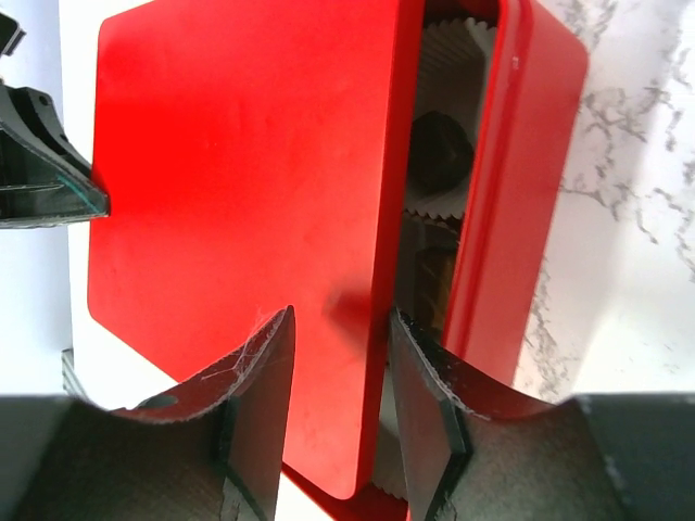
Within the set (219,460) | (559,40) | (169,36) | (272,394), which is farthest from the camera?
(169,36)

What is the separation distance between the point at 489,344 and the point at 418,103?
0.354 ft

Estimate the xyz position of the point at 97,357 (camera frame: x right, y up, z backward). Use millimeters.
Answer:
(-361, -140, -613)

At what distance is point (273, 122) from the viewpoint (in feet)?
0.550

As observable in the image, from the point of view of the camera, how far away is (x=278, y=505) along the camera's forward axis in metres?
0.320

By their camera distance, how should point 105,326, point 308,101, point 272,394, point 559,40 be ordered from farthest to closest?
1. point 105,326
2. point 308,101
3. point 559,40
4. point 272,394

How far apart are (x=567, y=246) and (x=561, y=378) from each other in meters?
0.052

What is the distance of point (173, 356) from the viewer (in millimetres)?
236

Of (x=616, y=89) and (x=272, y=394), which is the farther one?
(x=616, y=89)

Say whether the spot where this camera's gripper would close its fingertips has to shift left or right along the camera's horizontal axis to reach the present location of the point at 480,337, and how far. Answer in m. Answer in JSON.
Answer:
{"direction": "right", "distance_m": 0.047}

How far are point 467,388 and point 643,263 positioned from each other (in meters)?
0.103

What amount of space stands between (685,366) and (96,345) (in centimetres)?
67.4

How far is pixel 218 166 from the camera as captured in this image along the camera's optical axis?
194 millimetres

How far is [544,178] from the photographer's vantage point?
0.145m

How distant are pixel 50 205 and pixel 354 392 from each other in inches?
9.94

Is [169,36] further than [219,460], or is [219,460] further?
[169,36]

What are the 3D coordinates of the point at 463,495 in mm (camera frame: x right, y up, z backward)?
(18, -35, -64)

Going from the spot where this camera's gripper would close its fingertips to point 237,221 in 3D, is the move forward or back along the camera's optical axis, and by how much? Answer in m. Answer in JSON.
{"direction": "forward", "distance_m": 0.039}

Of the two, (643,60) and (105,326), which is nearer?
(643,60)

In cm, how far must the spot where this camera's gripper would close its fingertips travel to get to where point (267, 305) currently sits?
4.3

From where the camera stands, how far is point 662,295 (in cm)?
14.1

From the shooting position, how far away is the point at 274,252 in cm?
17.4

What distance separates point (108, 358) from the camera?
1.890 feet

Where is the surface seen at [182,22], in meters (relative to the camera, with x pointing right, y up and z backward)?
(-0.079, 0.116, -0.204)

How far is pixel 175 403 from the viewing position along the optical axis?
7.1 centimetres

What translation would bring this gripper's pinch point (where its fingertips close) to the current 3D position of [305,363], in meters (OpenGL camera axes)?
(-0.014, -0.019, -0.018)

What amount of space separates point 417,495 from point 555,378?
102 millimetres
